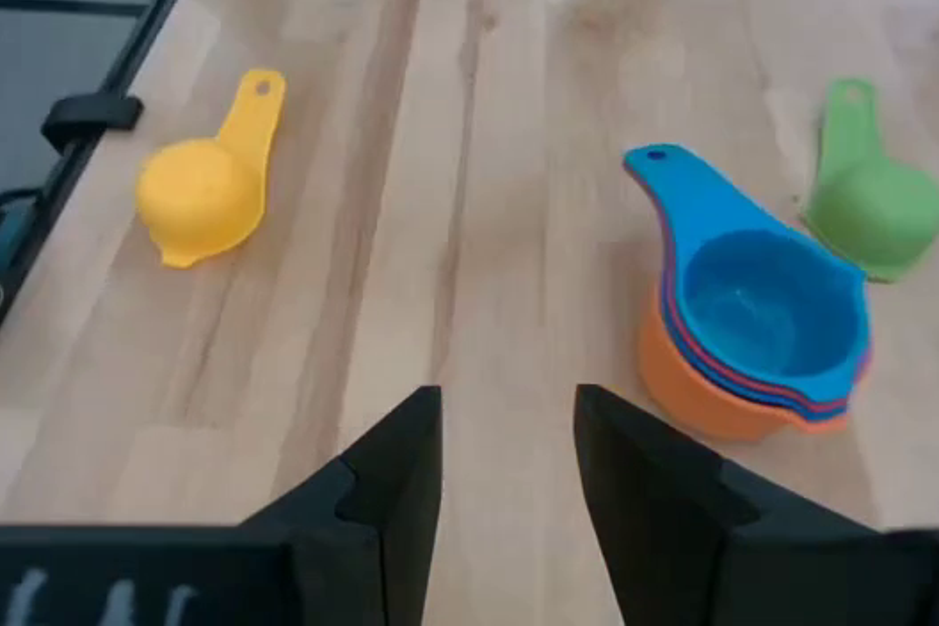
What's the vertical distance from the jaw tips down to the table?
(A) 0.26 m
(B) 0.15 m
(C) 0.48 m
(B) 0.15 m
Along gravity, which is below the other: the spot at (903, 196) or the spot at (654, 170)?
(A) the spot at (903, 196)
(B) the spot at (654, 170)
(A) the spot at (903, 196)
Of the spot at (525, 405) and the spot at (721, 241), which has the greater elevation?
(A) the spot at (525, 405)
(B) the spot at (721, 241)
(B) the spot at (721, 241)
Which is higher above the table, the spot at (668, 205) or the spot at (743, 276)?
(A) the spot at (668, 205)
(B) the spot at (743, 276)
(A) the spot at (668, 205)
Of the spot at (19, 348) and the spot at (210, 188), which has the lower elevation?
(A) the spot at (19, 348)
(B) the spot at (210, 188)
(A) the spot at (19, 348)
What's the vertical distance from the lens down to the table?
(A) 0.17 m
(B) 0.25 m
(B) 0.25 m
